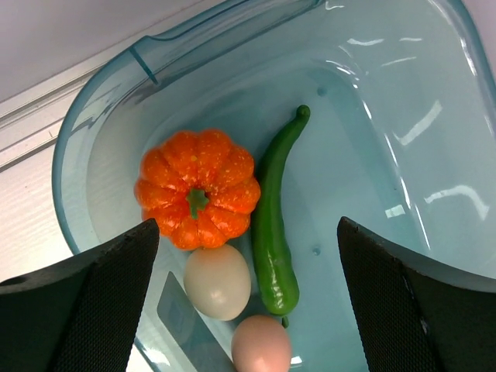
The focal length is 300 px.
gap fingertips the teal tub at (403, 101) ... 185 millimetres.
the green pepper separation from fingertips ... 78 millimetres.
the pinkish egg at (261, 346) left-right offset from the gripper axis ... Right by 10 millimetres.
tool tip to the orange pumpkin ... 47 millimetres.
finger-to-cream egg at (218, 281) gap ... 73 millimetres.
